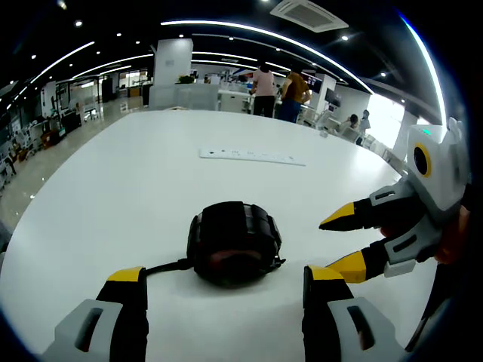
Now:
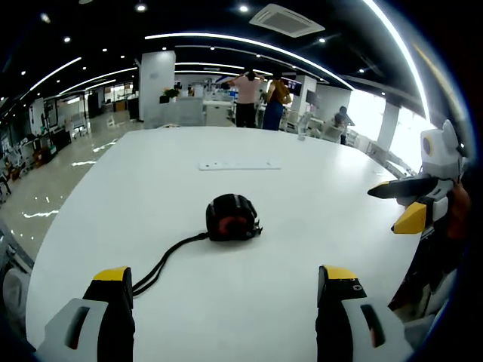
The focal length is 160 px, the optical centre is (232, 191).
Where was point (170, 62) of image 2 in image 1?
[186, 50]
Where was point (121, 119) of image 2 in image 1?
[134, 104]
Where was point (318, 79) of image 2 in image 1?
[338, 79]
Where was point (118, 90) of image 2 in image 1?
[133, 77]
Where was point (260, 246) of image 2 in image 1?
[277, 288]
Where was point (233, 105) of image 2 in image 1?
[250, 96]
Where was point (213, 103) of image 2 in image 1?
[229, 93]
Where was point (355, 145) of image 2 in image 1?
[372, 150]
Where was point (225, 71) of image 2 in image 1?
[243, 63]
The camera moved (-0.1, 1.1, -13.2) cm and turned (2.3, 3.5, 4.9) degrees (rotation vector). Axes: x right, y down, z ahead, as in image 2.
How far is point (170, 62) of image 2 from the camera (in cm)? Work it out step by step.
Same point in image 1: (186, 50)
Lens distortion: too large to triangulate
Depth by eye ≈ 350.5 cm
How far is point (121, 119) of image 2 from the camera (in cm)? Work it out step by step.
Same point in image 1: (134, 104)
Lens distortion: too large to triangulate
Depth by eye ≈ 397.0 cm
